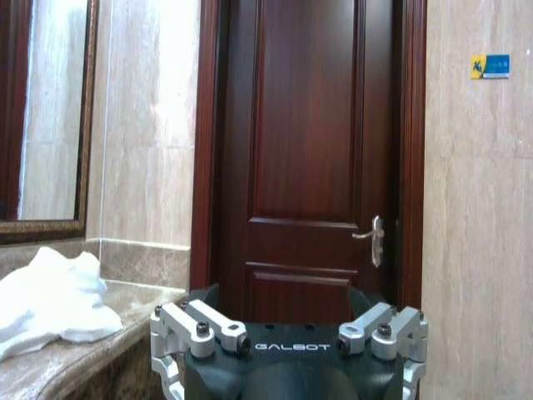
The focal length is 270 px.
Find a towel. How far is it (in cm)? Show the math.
Location: (50, 295)
Opposite edges: (40, 248), (60, 338)
Span in the image = sqrt((60 - 40)^2 + (338 - 248)^2) = 92 px
Real span: about 21.4 cm
Depth = focal length * real span / span in the image = 270 * 21.4 / 92 = 62.8 cm
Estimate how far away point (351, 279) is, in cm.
104.3
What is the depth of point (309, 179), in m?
1.08
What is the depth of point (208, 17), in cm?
103.1
